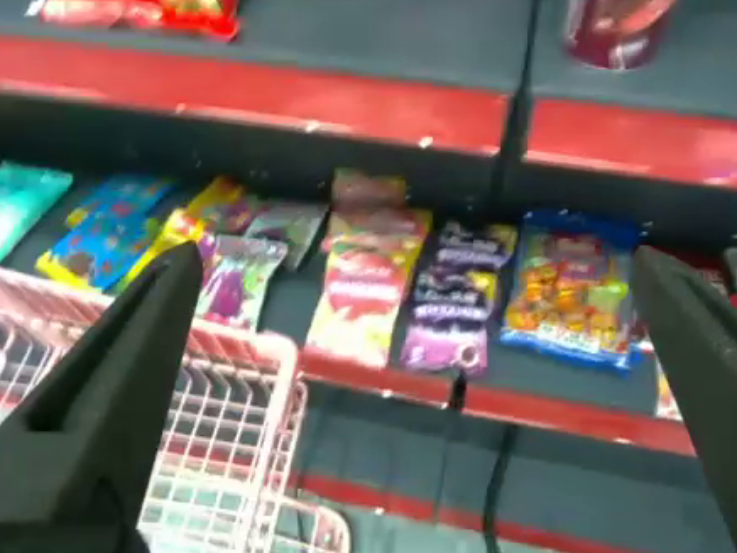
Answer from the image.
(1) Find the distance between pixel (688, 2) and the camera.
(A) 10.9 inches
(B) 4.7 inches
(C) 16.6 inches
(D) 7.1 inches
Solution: C
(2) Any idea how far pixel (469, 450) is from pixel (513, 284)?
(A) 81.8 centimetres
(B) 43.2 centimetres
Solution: B
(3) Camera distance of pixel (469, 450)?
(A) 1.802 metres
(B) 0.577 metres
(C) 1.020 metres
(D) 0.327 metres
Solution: C
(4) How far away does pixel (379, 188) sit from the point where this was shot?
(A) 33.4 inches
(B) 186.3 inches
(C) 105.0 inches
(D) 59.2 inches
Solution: A
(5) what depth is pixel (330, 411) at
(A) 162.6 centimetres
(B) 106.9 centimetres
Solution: B
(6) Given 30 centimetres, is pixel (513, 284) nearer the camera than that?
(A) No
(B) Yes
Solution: A
